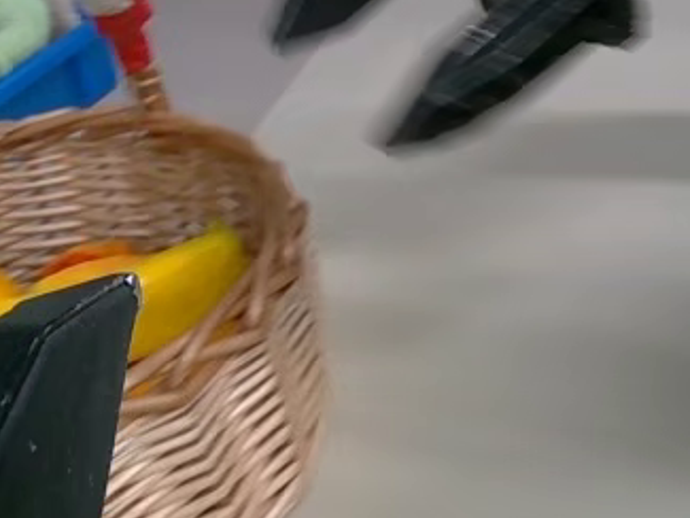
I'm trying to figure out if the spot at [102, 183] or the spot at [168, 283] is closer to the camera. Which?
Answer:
the spot at [168, 283]
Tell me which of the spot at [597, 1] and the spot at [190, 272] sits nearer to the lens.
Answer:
the spot at [597, 1]
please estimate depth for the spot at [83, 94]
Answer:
63.4 centimetres
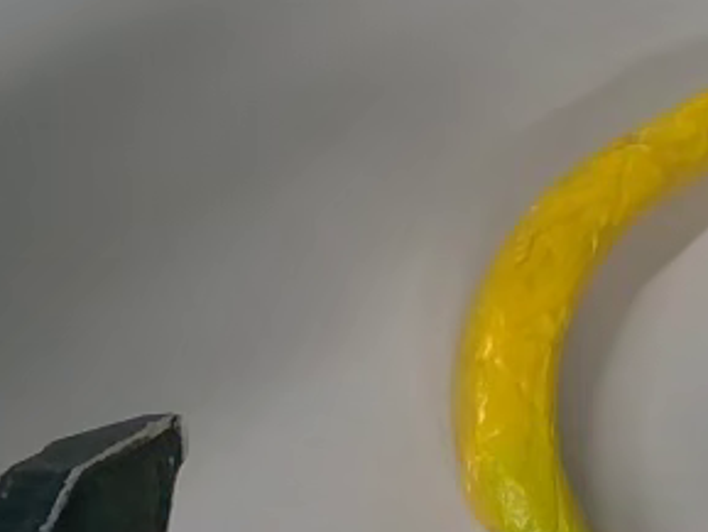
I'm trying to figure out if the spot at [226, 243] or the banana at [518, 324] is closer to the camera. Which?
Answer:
the banana at [518, 324]
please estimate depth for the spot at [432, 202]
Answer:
23.2 centimetres
